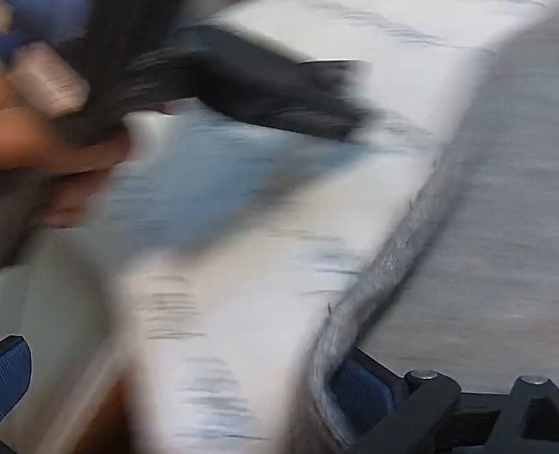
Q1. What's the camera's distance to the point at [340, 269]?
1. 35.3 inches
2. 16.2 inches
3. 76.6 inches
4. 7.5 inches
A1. 4

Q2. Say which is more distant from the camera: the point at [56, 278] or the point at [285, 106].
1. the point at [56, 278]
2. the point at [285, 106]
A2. 1

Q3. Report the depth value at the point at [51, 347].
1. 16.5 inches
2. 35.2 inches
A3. 2

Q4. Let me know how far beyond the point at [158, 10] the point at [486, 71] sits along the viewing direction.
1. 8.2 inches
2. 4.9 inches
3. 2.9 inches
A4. 2

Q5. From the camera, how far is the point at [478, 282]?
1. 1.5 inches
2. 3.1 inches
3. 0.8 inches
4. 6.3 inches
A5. 4

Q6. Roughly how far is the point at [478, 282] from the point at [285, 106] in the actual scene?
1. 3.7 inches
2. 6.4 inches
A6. 1

